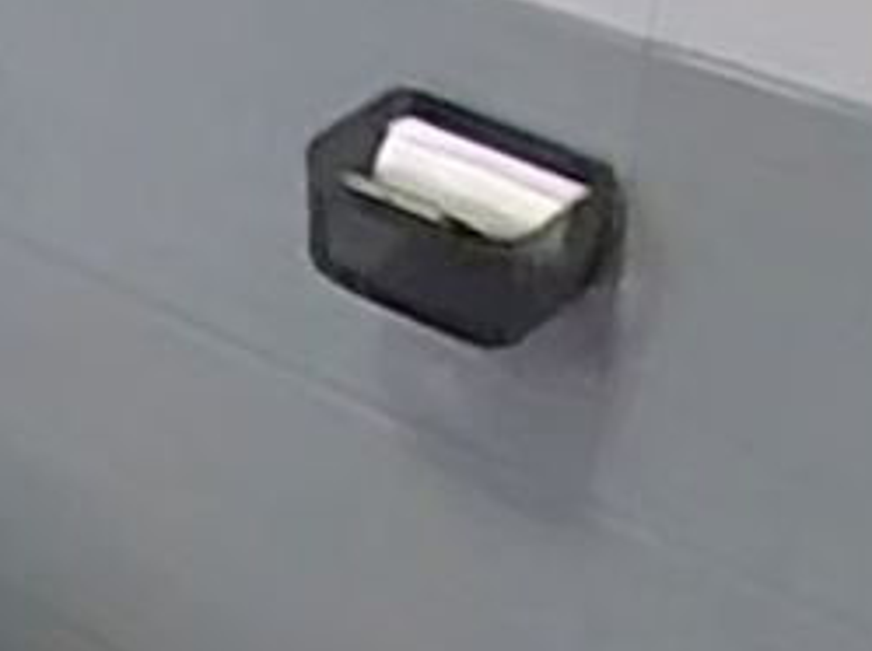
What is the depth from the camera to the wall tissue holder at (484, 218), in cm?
130.0
